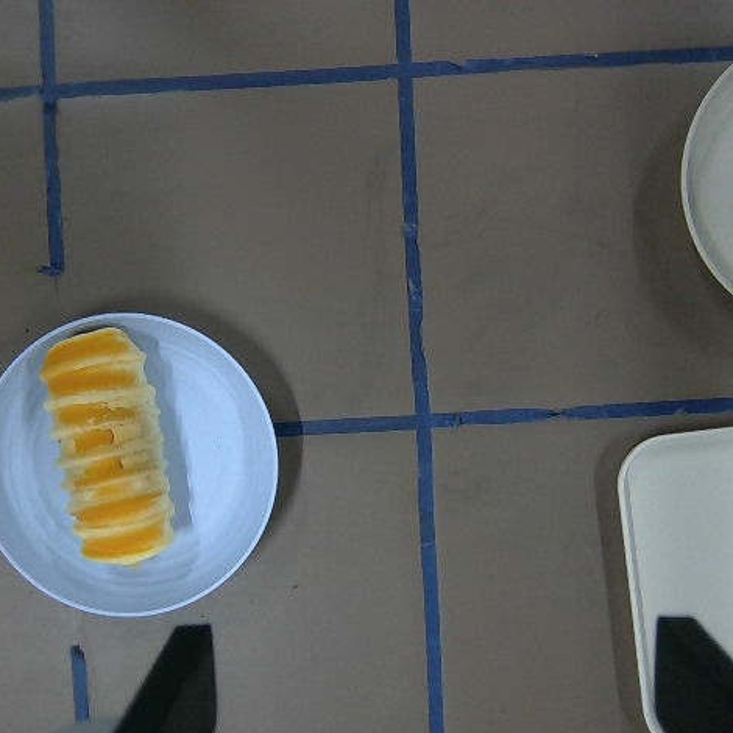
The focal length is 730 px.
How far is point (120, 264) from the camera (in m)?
0.498
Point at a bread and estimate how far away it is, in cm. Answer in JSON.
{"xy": [100, 404], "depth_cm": 45.5}
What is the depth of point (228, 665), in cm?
50.4
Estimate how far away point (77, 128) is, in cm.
49.6
